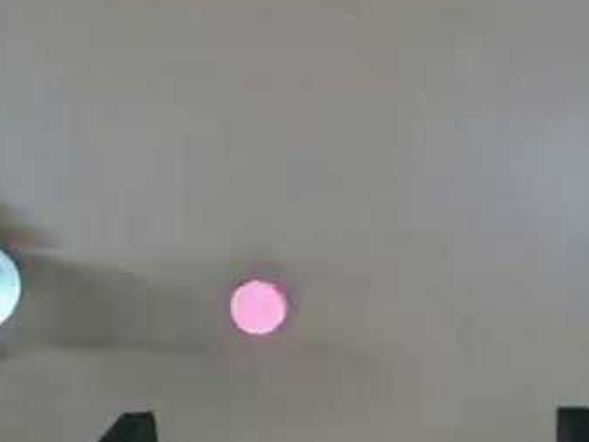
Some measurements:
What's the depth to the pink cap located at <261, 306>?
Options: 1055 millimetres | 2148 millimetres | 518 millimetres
518 millimetres
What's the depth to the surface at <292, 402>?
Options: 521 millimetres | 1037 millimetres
521 millimetres
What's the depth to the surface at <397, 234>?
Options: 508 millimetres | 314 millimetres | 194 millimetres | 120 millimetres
508 millimetres
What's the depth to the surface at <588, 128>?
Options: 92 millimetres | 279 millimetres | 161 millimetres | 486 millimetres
486 millimetres
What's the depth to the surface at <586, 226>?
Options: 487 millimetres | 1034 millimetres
487 millimetres
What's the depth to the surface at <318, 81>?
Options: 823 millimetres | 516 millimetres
516 millimetres
